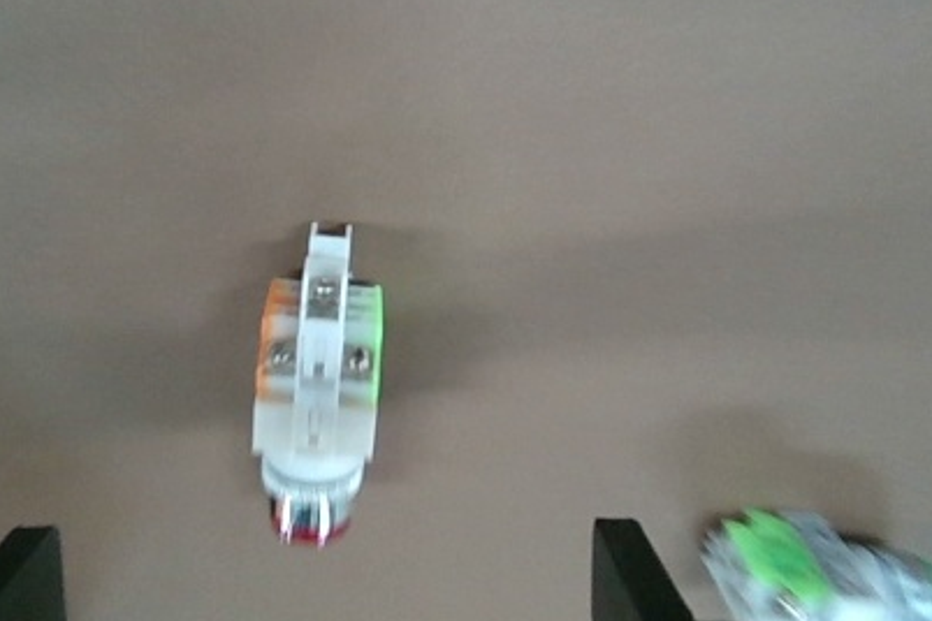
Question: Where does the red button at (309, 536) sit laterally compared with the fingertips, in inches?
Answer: I'd say 0.4 in to the left.

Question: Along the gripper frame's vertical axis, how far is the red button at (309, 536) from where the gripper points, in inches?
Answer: Go 1.2 in down.

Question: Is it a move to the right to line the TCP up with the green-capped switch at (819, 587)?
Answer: yes

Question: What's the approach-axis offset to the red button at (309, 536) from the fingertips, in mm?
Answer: I'd say 67 mm.

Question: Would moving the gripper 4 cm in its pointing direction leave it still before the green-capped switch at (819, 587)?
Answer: yes

